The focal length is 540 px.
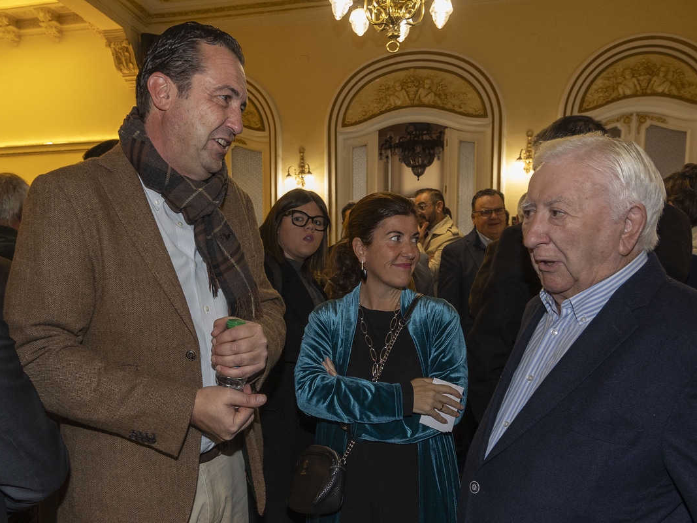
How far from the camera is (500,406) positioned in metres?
1.43

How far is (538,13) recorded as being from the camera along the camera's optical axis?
7.74 metres

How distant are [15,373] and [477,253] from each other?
3.68 metres

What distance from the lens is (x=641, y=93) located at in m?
7.66

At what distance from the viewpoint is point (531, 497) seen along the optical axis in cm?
117

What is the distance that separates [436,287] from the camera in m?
4.77

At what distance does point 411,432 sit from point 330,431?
321mm

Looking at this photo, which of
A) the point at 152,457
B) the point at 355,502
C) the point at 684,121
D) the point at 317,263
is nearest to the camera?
the point at 152,457

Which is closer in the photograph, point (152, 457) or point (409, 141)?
point (152, 457)

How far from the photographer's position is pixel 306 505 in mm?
1778

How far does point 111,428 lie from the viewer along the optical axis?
3.77 feet

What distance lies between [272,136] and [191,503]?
26.0 feet

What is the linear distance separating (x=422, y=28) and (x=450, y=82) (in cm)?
90

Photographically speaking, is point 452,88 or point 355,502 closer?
point 355,502

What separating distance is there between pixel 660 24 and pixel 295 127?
5.40 m

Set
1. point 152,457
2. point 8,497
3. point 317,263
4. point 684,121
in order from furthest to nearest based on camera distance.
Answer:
point 684,121 → point 317,263 → point 152,457 → point 8,497

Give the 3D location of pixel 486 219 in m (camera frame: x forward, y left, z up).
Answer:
(4.51, -1.16, 0.35)

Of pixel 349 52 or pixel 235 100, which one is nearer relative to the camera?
pixel 235 100

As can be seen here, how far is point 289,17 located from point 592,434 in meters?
8.66

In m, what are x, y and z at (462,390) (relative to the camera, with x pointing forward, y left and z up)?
(1.96, -0.41, -0.47)

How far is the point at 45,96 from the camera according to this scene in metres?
9.01

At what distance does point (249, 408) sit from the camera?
4.00 ft

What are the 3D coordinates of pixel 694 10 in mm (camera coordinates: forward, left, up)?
(7247, -4665, 3382)
